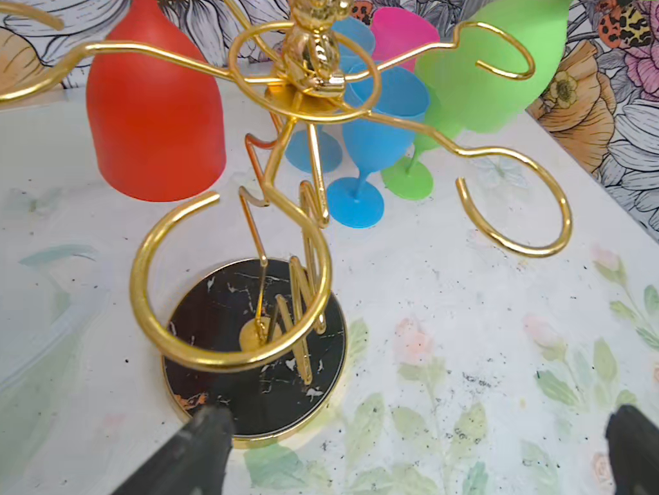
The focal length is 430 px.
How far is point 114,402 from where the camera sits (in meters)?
0.40

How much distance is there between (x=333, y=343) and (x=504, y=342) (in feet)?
0.64

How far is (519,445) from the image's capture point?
416mm

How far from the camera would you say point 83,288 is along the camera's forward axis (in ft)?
1.46

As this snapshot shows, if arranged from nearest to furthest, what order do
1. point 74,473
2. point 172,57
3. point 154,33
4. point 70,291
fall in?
point 172,57, point 154,33, point 74,473, point 70,291

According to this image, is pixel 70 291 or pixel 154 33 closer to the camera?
pixel 154 33

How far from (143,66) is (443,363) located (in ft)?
1.17

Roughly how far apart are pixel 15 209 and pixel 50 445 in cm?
21.2

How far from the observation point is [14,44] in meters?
0.53

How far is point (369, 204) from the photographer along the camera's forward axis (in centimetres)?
54.3

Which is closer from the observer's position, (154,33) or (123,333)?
(154,33)

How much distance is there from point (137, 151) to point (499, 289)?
15.76 inches

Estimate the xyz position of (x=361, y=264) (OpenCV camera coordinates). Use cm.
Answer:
(4.0, 1.6, 49.9)

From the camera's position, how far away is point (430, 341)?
461mm

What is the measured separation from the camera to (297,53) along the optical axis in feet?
0.59

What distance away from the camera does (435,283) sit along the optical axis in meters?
0.50

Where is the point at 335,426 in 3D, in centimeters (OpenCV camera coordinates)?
(1.1, 14.3, 40.7)
